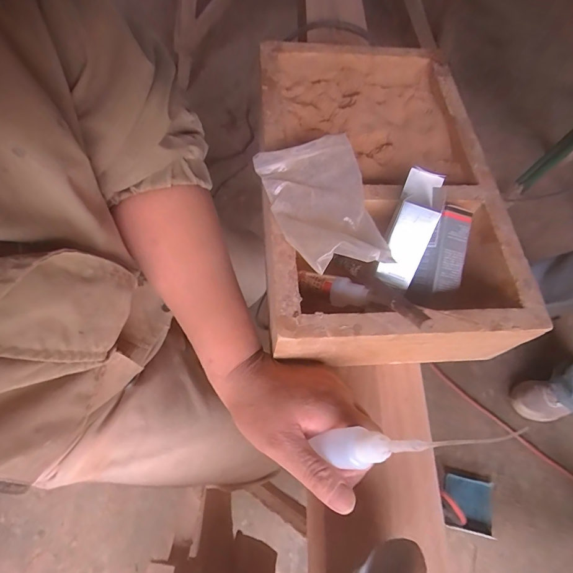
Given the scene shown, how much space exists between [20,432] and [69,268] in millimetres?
96

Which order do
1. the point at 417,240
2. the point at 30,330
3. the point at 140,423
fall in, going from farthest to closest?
the point at 140,423 → the point at 417,240 → the point at 30,330

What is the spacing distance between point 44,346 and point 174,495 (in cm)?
74.9

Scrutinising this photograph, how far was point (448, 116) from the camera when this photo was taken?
1.114 ft

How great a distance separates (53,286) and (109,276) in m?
0.034

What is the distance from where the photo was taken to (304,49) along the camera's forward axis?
0.343 metres

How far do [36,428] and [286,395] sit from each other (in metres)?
0.149

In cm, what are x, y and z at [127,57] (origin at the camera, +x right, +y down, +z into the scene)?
(-9.3, -13.4, 21.5)

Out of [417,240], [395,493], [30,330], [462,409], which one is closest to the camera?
[30,330]

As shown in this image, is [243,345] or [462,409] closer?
[243,345]

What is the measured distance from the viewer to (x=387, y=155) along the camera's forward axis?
1.055 ft

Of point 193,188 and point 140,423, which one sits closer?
point 193,188

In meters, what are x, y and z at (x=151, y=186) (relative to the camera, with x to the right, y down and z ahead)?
(-0.093, -0.068, 0.251)

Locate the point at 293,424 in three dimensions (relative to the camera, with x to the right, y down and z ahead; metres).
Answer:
(0.004, 0.086, 0.230)

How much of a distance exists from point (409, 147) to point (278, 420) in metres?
0.267

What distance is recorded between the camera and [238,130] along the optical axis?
120.6 cm

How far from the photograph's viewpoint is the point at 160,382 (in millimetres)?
418

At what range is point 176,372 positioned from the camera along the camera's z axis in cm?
43.8

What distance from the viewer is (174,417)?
0.409 metres

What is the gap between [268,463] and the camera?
1.520 ft

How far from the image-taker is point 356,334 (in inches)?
9.27

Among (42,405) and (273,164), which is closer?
(42,405)

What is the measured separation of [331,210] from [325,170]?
36 millimetres
